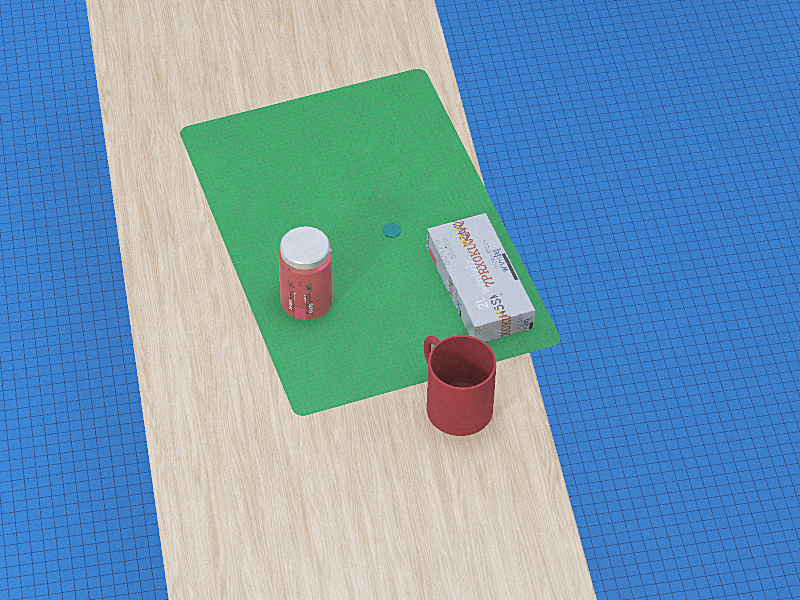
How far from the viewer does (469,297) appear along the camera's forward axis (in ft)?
10.479

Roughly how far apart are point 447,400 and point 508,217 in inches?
46.58

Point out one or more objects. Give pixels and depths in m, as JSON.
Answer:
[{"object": "mug", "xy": [460, 384], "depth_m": 3.147}]

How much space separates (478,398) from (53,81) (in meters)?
1.627

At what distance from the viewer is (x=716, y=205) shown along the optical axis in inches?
165.76

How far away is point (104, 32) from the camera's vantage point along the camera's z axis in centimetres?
356.2

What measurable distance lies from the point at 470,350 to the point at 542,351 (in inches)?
36.21

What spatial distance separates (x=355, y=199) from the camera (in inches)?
132.14

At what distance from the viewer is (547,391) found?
394.6cm

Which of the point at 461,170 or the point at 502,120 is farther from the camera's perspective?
the point at 502,120

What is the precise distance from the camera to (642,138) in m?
4.311

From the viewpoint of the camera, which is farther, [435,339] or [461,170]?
[461,170]

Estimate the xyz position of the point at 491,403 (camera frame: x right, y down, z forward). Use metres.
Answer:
(0.120, 0.136, 3.085)

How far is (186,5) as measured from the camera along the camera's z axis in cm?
360.0

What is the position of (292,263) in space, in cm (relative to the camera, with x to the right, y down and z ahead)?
(-14.3, -4.9, 312.8)

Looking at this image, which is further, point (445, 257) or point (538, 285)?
point (538, 285)

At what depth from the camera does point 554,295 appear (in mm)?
4076

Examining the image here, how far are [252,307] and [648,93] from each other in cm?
138.8
